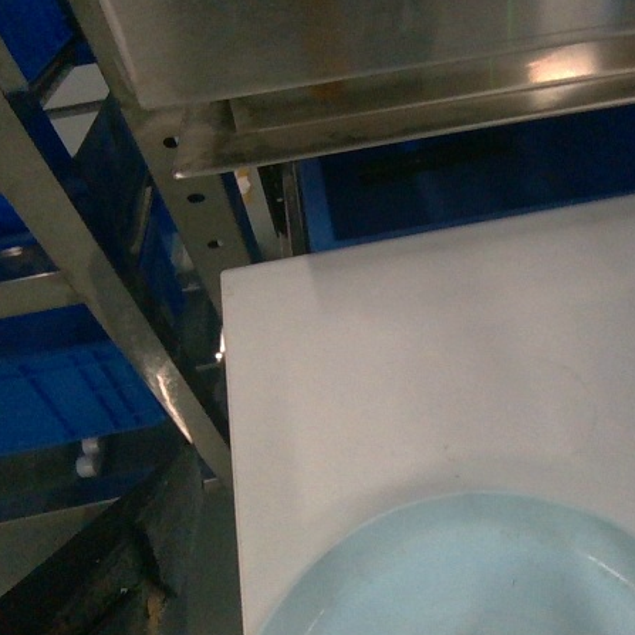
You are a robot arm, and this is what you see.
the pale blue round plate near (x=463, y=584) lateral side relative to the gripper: Right.
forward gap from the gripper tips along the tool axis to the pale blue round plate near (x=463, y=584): 3 in.
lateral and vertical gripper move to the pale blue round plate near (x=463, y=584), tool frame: 1 in to the right, 5 in down.
